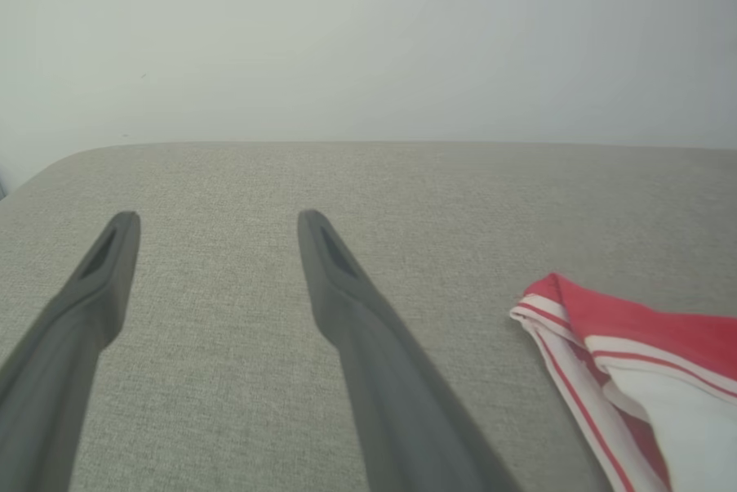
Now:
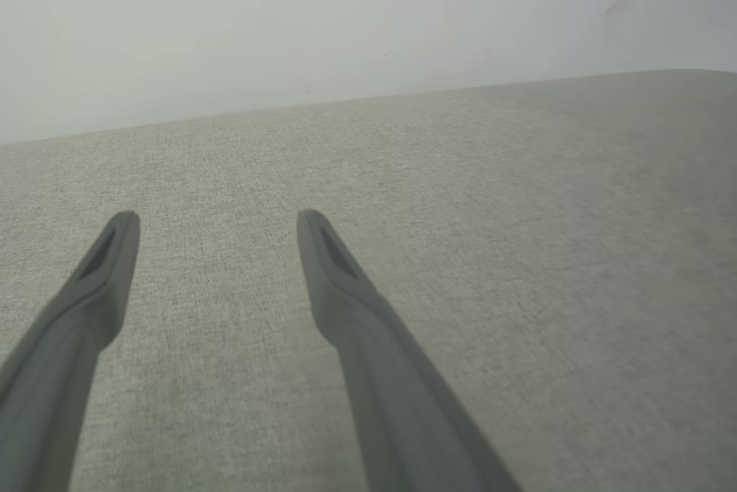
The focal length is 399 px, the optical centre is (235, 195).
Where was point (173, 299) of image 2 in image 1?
[432, 242]
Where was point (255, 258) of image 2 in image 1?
[485, 231]
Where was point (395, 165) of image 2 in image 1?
[595, 193]
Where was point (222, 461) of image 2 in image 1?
[474, 315]
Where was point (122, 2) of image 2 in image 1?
[361, 44]
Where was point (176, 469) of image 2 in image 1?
[448, 313]
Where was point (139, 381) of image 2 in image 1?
[419, 274]
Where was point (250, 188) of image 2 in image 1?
[475, 191]
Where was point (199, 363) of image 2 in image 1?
[454, 273]
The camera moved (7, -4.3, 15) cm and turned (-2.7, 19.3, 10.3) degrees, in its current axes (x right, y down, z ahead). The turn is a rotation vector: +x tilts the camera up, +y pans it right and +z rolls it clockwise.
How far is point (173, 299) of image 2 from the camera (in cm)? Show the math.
Match in image 1: (432, 242)
Lens distortion: small
Without the rotation = (432, 242) rotated by (2.7, -19.3, -10.3) degrees = (287, 198)
Disparity in x = 287 − 173 = 114 px
Pixels from centre = 287 − 235 = 52 px
Depth = (focal length × move right − pixels from centre × move ahead) / disparity = (399 × 7 − 52 × 15) / 114 = (2793 − 780) / 114 = 2013 / 114 = 17.7 cm
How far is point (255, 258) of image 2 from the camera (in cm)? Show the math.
Match in image 1: (485, 231)
Lens distortion: small
Without the rotation = (485, 231) rotated by (2.7, -19.3, -10.3) degrees = (326, 180)
Disparity in y = 180 − 258 = -78 px
Pixels from centre = 180 − 195 = -15 px
Depth = (focal length × move down − pixels from centre × move ahead) / disparity = (399 × (-4.3) − (-15) × 15) / (-78) = (-1715.7 − (-225)) / (-78) = -1490.7 / (-78) = 19.1 cm
